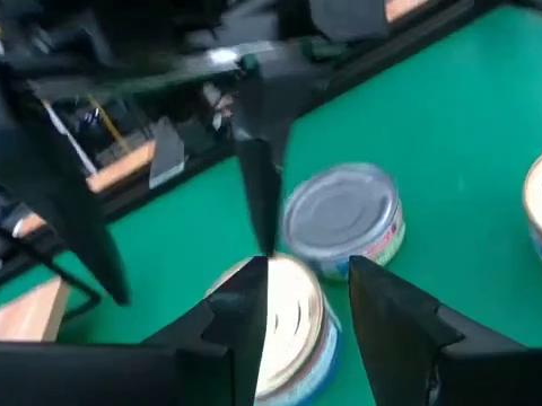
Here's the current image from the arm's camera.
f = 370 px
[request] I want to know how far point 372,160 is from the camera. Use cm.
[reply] The camera is 31.6cm from point 372,160.
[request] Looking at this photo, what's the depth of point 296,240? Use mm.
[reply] I'd estimate 247mm.
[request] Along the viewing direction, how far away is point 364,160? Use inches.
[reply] The camera is 12.6in from point 364,160.
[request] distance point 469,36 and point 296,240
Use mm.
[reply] approx 305mm
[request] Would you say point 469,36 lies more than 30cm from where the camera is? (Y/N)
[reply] Y.
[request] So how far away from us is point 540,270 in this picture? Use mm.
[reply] Somewhere near 194mm.
